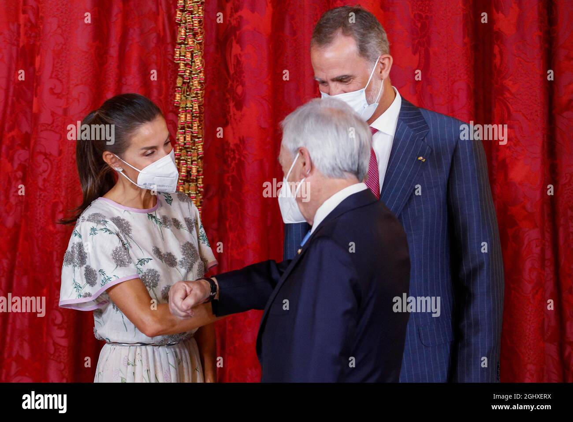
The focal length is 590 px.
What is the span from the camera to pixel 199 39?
2418 mm

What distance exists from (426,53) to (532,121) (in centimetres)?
53

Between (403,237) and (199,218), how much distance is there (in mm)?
896

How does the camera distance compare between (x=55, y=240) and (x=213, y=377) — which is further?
(x=55, y=240)

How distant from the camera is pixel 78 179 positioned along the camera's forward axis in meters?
2.45

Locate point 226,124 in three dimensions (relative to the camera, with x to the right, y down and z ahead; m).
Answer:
(-0.27, -0.38, 2.61)

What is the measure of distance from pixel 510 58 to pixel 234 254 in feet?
4.70

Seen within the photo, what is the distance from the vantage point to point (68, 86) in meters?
2.43

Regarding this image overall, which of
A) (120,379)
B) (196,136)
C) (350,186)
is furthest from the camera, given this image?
(196,136)

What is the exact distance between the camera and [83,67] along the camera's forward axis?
2414 millimetres

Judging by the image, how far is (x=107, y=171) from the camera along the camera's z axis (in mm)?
1872

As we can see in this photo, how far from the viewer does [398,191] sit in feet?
5.65

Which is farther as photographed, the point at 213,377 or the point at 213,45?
the point at 213,45

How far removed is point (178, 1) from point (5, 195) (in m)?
1.11

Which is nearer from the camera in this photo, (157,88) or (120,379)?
(120,379)

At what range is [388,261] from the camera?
126 centimetres

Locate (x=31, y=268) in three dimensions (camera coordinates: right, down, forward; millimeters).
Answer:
(-1068, 239, 2447)

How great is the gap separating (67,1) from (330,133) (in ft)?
5.46

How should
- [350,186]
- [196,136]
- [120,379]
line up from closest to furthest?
[350,186] → [120,379] → [196,136]

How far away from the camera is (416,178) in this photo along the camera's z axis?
1725 millimetres

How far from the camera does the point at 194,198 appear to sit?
2410mm

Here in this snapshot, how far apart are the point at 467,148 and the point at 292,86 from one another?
43.1 inches

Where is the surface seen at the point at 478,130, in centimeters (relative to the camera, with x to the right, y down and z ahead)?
(81, -34, 246)
